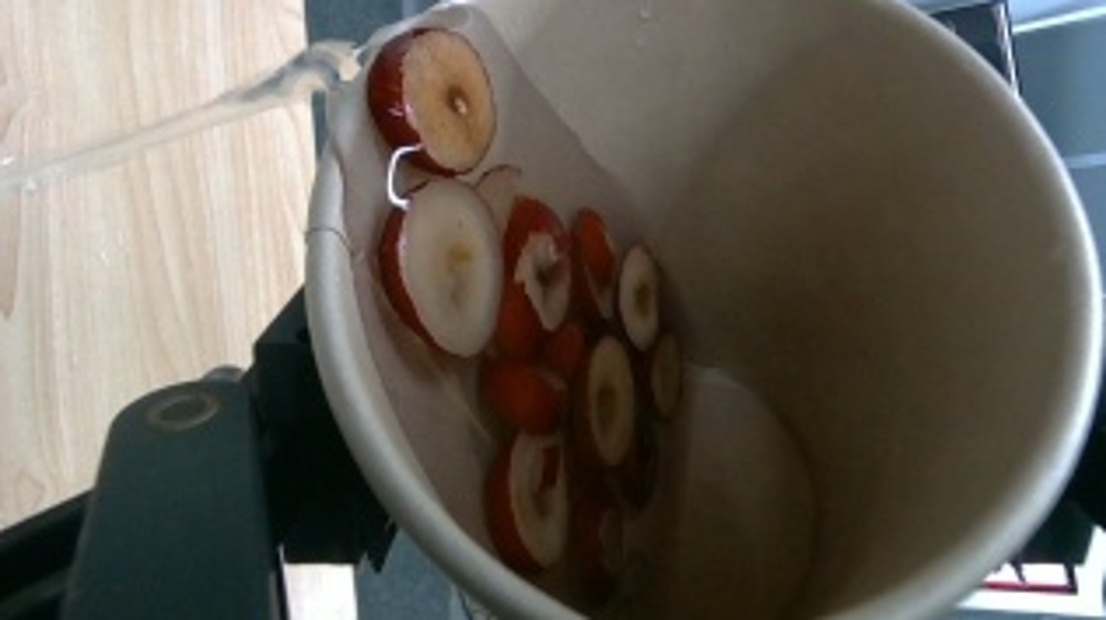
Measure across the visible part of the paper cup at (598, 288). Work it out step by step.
Real size ≈ 7.3 cm
Edges: (309, 288), (1100, 288)
Apparent size = 1100 - 309 = 791 px
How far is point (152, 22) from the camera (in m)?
0.39
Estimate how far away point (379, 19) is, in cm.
154.0
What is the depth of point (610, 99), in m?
0.11
